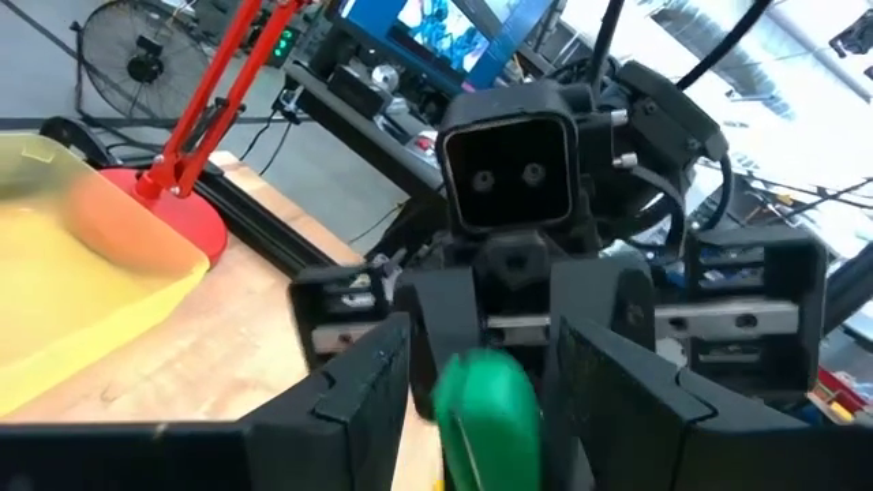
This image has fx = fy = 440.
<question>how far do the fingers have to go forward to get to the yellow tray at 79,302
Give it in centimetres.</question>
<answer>22.2 centimeters.</answer>
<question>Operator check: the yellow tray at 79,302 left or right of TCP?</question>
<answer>Left.</answer>
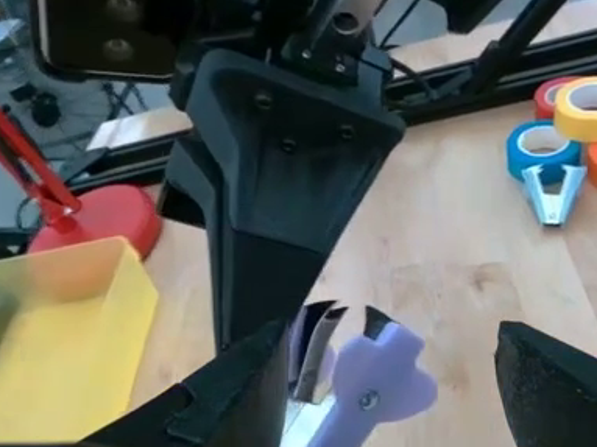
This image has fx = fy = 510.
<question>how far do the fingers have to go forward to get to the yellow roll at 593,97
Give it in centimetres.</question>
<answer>35.9 centimeters.</answer>
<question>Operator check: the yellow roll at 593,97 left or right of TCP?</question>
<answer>Right.</answer>
